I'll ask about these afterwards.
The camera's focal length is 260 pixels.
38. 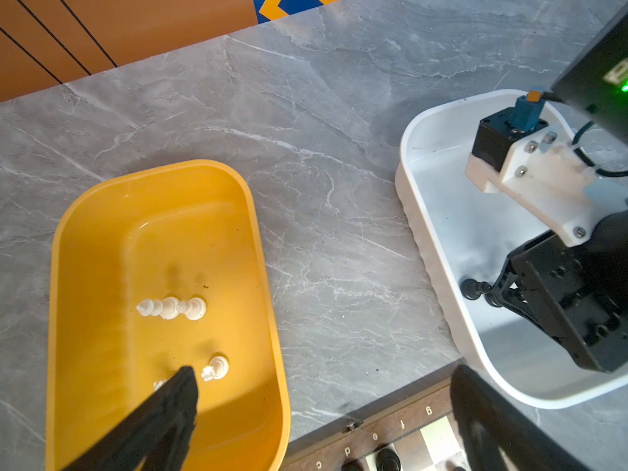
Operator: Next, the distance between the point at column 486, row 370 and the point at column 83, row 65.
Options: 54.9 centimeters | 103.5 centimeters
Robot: 54.9 centimeters
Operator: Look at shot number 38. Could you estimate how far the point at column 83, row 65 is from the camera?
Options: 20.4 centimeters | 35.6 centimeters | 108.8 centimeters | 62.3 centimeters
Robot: 35.6 centimeters
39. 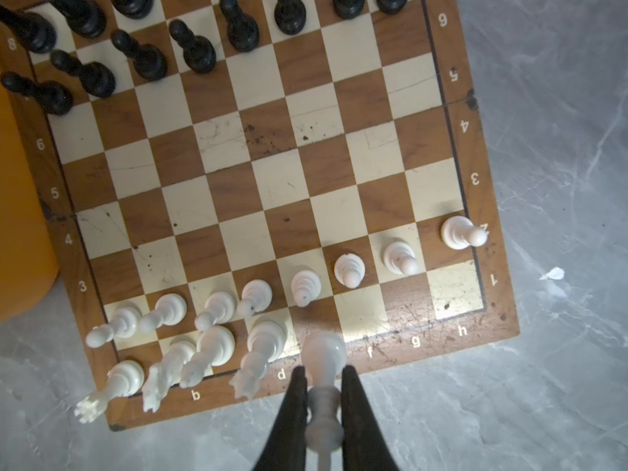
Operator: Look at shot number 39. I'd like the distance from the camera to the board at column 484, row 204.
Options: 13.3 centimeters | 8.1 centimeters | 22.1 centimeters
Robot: 13.3 centimeters
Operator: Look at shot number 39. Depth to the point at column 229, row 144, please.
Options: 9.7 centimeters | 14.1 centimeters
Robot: 14.1 centimeters
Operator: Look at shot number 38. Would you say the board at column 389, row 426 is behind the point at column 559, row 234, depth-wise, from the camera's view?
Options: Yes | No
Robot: Yes
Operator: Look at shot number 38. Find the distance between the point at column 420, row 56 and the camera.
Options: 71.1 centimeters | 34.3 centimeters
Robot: 34.3 centimeters
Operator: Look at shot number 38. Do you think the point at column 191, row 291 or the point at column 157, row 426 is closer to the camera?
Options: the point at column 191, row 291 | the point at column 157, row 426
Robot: the point at column 157, row 426
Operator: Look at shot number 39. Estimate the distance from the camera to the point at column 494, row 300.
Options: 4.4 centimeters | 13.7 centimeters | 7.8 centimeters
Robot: 13.7 centimeters
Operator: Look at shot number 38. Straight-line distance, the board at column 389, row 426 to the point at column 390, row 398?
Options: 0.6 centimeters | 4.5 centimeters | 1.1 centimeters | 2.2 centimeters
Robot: 2.2 centimeters
